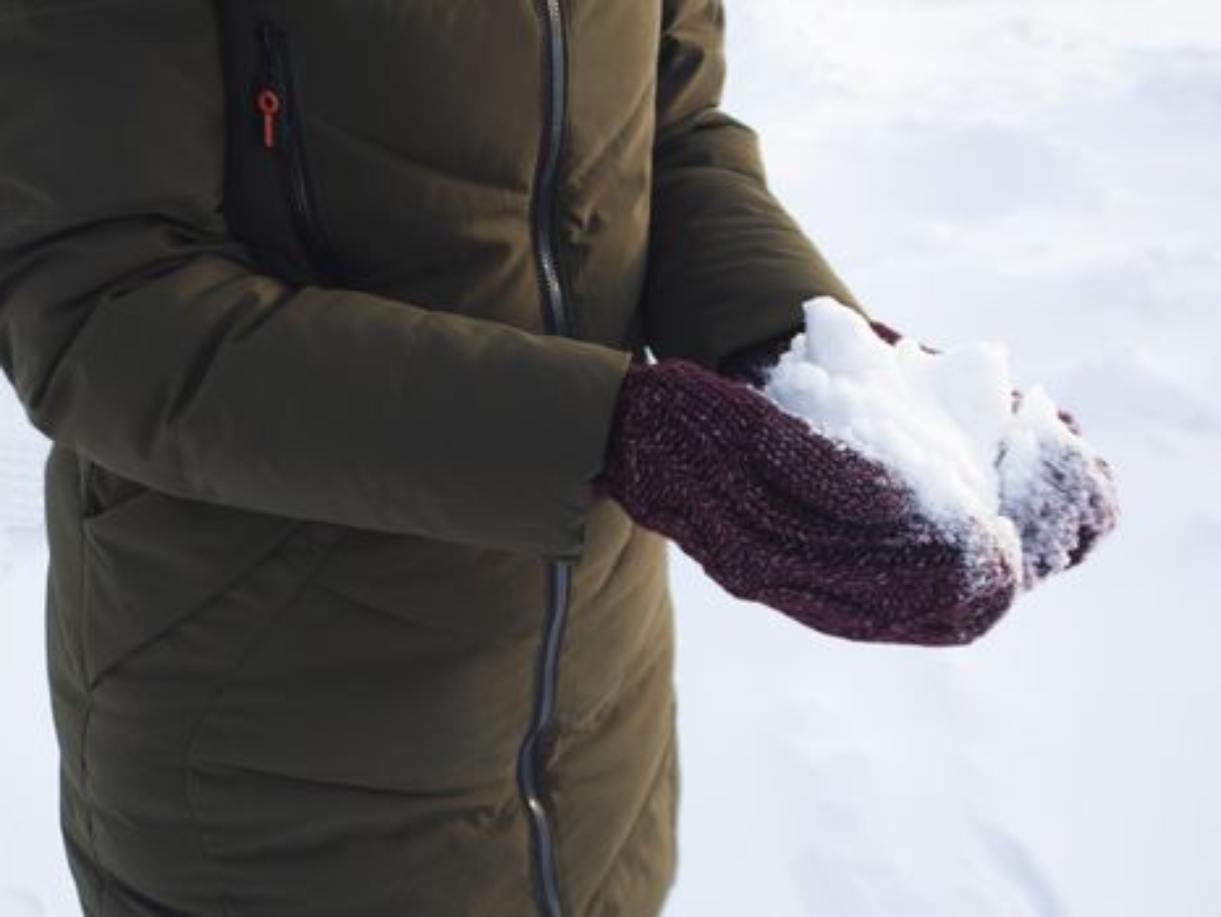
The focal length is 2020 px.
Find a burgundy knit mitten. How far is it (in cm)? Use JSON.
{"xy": [792, 512], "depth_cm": 95.3}
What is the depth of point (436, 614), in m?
1.139
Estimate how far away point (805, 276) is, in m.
1.174
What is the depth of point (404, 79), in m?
1.034
